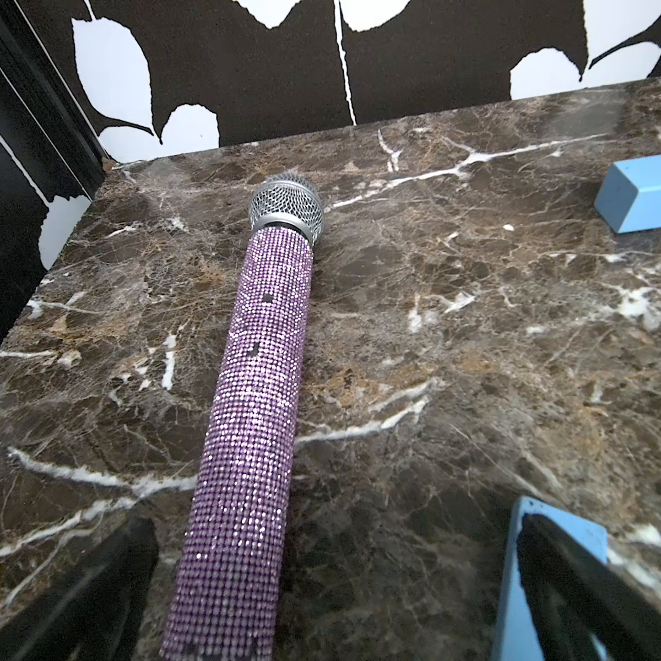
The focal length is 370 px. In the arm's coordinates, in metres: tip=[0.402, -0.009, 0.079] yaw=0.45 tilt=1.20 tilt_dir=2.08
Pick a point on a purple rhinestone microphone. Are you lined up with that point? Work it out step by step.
Purple rhinestone microphone: at (227, 588)
Where the gripper would land if lowered vertically: (354, 578)
Gap right in the picture: about -0.037 m
Gap up in the picture: about -0.006 m
Picture right, in the arm's axes = (cos(yaw), sin(yaw)) = (cos(0.45), sin(0.45)) = (0.900, 0.435)
Picture up, in the arm's axes = (-sin(yaw), cos(yaw)) = (-0.435, 0.900)
Move = gap right * picture right + gap up * picture up = -0.037 * (0.900, 0.435) + (-0.006) * (-0.435, 0.900) = (-0.031, -0.021) m
Goal = tip + move = (0.402, -0.009) + (-0.031, -0.021) = (0.371, -0.030) m
Distance to move = sqrt((-0.031)^2 + (-0.021)^2) = 0.037 m
Lined up (within 0.02 m)? 0.037 >= 0.02, so no
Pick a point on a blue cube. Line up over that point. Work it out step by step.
Blue cube: at (645, 189)
Where the gripper would land if lowered vertically: (354, 578)
Gap right in the picture: about 0.176 m
Gap up in the picture: about 0.165 m
Picture right, in the arm's axes = (cos(yaw), sin(yaw)) = (cos(0.45), sin(0.45)) = (0.900, 0.435)
Picture up, in the arm's axes = (-sin(yaw), cos(yaw)) = (-0.435, 0.900)
Move = gap right * picture right + gap up * picture up = 0.176 * (0.900, 0.435) + 0.165 * (-0.435, 0.900) = (0.087, 0.225) m
Goal = tip + move = (0.402, -0.009) + (0.087, 0.225) = (0.489, 0.216) m
Distance to move = sqrt(0.087^2 + 0.225^2) = 0.241 m
Lined up before moving (within 0.02 m)? 0.241 >= 0.02, so no
